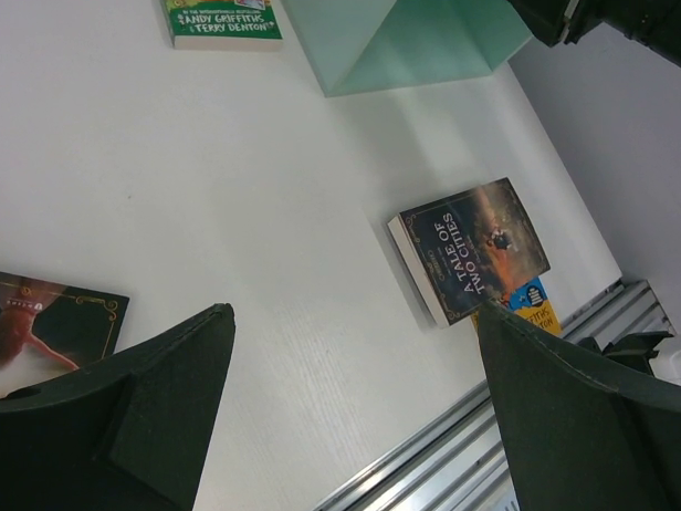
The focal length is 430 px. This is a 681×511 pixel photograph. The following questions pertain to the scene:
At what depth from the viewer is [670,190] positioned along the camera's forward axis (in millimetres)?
678

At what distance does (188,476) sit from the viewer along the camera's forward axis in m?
0.11

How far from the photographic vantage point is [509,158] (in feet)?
2.29

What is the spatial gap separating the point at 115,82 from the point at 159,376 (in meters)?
0.47

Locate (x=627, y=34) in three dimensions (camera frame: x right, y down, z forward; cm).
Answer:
(26.2, -20.2, 38.5)

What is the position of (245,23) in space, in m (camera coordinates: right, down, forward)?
(-0.116, -0.284, 0.531)

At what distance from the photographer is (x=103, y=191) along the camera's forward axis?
1.393ft

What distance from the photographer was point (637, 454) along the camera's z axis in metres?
0.06

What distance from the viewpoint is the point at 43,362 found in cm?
34.4

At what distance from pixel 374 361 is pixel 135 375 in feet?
1.39

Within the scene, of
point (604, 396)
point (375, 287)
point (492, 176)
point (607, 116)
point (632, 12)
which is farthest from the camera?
point (607, 116)

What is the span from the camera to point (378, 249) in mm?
537

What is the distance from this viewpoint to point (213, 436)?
40.1 cm

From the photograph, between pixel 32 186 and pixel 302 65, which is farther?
pixel 302 65

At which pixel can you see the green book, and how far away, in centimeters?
[219,14], 51.9 centimeters

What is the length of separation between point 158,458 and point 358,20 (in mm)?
498

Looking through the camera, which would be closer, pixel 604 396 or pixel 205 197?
pixel 604 396

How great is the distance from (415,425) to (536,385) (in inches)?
16.73
